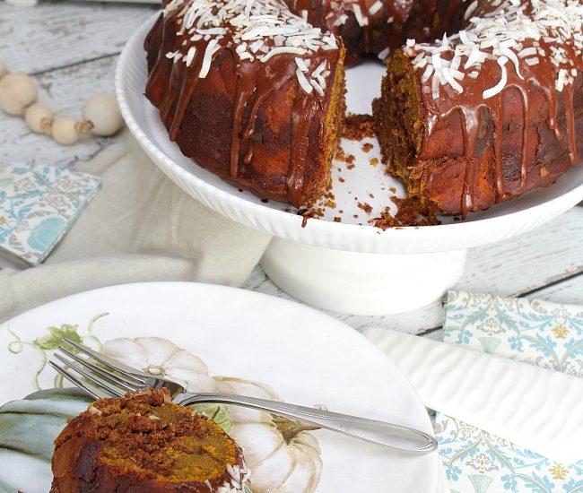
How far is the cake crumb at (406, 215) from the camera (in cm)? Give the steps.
Endpoints: (371, 220), (437, 215)
Actual size ~ 3.9 cm
Size in the image = sqrt((437 - 371)**2 + (220 - 215)**2) = 66 px
Focal length ~ 1430 px
Depth = focal length * actual size / size in the image = 1430 * 3.9 / 66 = 84.5 cm
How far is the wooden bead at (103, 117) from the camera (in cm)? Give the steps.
Endpoints: (103, 92), (103, 136)
Actual size ~ 3.1 cm
Size in the image = 136 - 92 = 44 px
Depth = focal length * actual size / size in the image = 1430 * 3.1 / 44 = 100.8 cm
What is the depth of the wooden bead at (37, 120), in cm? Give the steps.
Endpoints: (38, 102), (38, 133)
Actual size ~ 2.2 cm
Size in the image = 133 - 102 = 31 px
Depth = focal length * actual size / size in the image = 1430 * 2.2 / 31 = 101.5 cm
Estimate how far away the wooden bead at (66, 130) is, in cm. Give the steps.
Endpoints: (64, 115), (64, 145)
Actual size ~ 2.0 cm
Size in the image = 145 - 115 = 30 px
Depth = focal length * actual size / size in the image = 1430 * 2.0 / 30 = 95.3 cm
